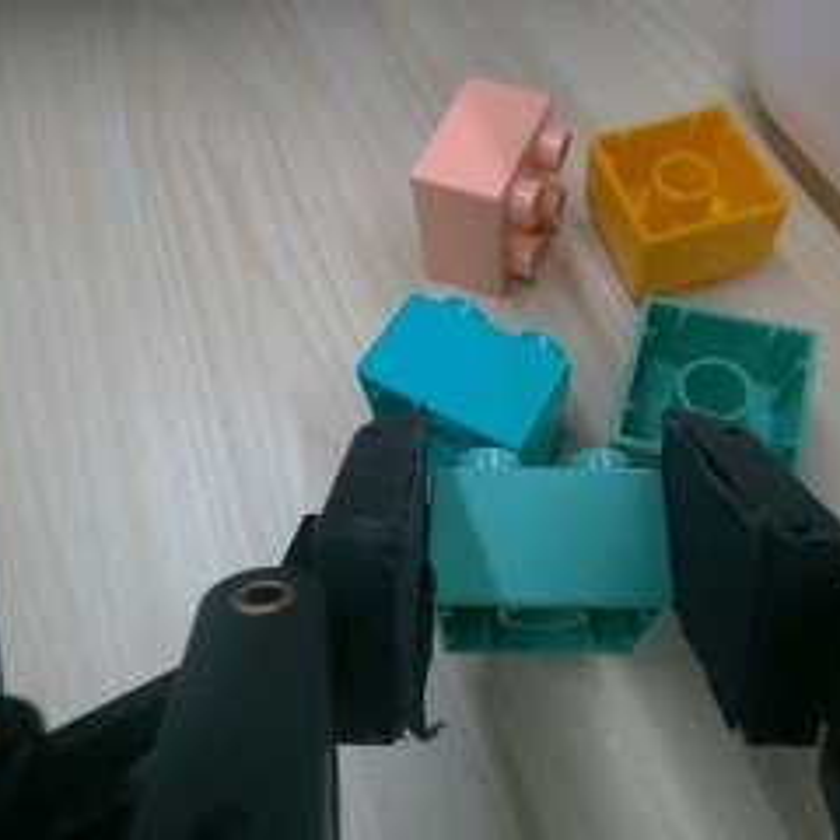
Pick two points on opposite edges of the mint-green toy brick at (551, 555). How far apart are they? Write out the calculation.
Physical span ≈ 2.4 cm
Edges: (551, 470), (551, 652)
Span in the image = 652 − 470 = 182 px
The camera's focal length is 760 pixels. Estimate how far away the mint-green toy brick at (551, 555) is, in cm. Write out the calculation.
Depth = focal length × physical span / span in the image = 760 × 2.4 / 182 = 10.0 cm
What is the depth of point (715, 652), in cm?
8.3
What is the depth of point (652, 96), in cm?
20.1
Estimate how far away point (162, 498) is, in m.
0.153
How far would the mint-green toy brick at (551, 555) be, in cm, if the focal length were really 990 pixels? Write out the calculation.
Depth = focal length × physical span / span in the image = 990 × 2.4 / 182 = 13.1 cm
